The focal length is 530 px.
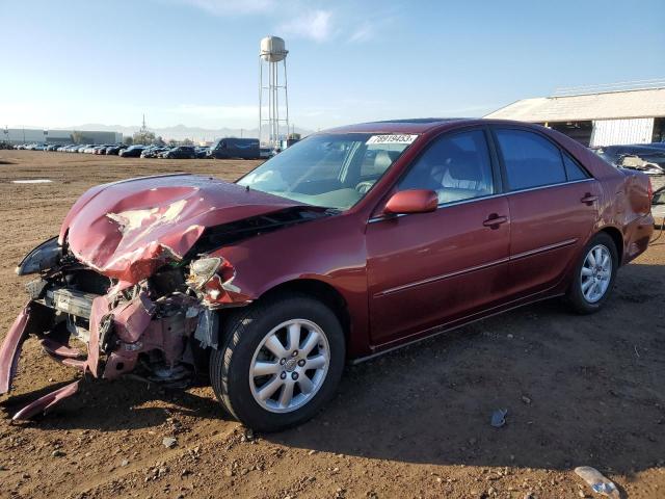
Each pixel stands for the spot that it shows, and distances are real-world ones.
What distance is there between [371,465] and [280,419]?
560mm

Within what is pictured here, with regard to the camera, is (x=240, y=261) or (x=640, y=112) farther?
(x=640, y=112)

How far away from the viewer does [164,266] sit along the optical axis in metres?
2.92

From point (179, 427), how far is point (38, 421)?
0.82 meters

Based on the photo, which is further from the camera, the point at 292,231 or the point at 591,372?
the point at 591,372

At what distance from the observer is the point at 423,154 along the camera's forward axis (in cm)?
354

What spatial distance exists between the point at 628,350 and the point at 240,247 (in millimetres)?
3091

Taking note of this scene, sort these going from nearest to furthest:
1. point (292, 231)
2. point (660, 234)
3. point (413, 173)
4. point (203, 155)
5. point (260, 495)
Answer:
point (260, 495), point (292, 231), point (413, 173), point (660, 234), point (203, 155)

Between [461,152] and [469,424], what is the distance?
189 centimetres

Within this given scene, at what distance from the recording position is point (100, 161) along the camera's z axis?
125 feet

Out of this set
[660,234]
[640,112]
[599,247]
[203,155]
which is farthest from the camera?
[203,155]

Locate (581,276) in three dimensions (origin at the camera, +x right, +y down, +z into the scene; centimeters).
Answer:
(215, 23, 456)

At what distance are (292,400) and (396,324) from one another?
0.83 meters

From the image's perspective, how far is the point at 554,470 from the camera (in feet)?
8.52

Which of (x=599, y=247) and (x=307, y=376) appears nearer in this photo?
(x=307, y=376)

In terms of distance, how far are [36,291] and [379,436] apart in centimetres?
234

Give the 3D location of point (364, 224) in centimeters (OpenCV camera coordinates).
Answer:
(19, -15, 314)

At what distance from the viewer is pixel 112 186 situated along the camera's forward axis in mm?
3762

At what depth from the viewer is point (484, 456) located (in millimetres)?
2709

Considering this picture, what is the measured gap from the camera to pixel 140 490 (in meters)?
2.45

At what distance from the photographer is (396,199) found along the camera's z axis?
124 inches

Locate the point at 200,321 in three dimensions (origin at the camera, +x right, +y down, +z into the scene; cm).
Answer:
(-68, 37, 270)

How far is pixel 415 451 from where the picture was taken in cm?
276
